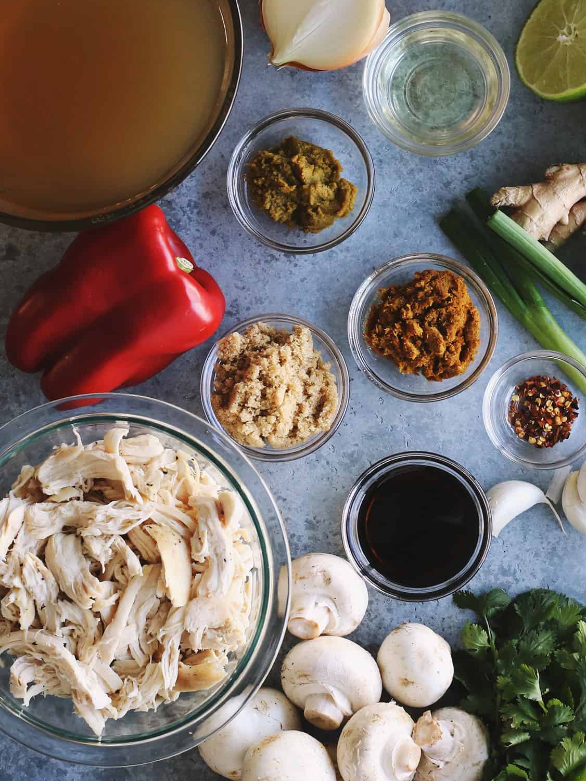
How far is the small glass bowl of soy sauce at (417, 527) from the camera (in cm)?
74.1
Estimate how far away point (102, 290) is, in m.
0.696
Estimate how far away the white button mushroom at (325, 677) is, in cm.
70.5
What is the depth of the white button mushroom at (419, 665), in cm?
70.9
